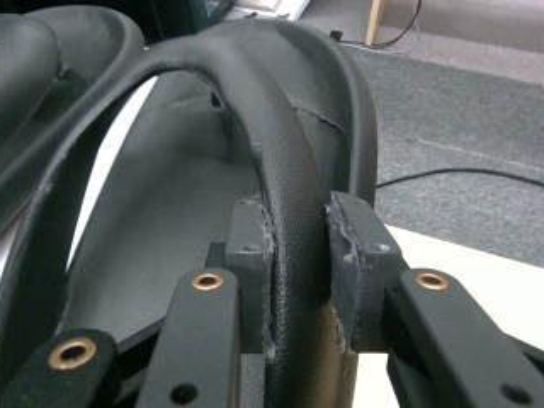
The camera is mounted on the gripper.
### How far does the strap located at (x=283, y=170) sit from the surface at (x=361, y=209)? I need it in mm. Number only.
22

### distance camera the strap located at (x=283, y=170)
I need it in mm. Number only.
93

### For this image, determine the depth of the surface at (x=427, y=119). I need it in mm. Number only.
1252

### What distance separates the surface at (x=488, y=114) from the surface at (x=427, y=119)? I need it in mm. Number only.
207

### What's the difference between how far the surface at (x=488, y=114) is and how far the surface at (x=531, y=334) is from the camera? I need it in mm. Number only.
957

